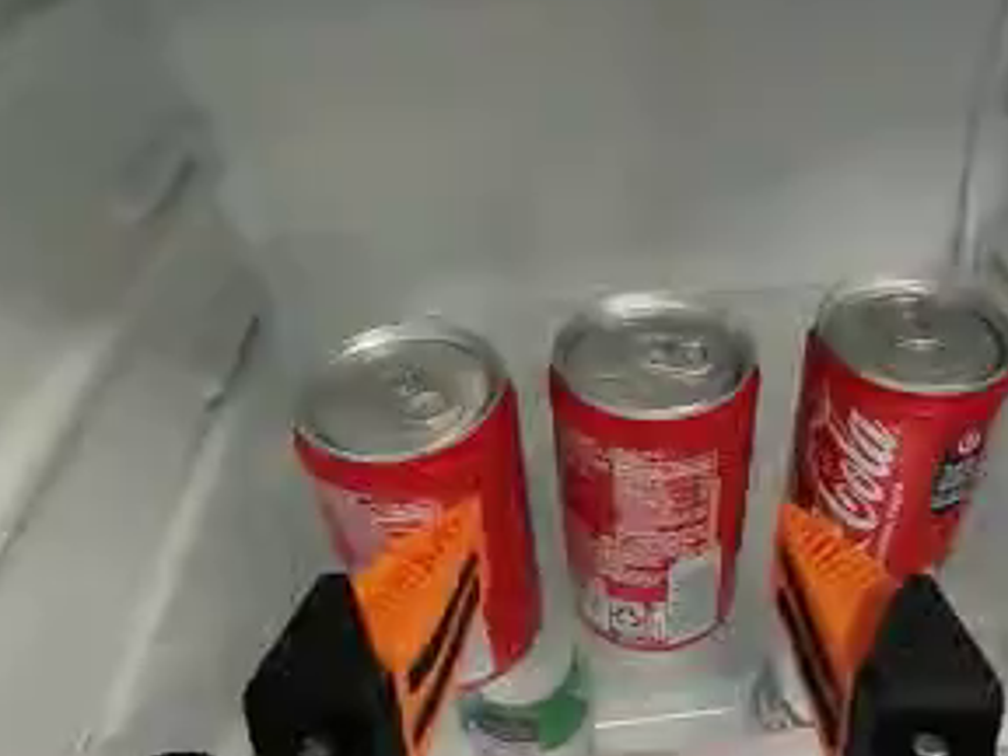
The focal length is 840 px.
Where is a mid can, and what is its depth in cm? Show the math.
Position in the image: (652, 477)
Endpoints: (558, 474), (750, 474)
Size in pixels = 750 − 558 = 192 px
Actual size ≈ 5.3 cm
Depth = focal length × actual size / size in pixels = 840 × 5.3 / 192 = 23.2 cm
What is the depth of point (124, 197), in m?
0.299
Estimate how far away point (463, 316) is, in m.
0.448
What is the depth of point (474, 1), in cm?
36.0
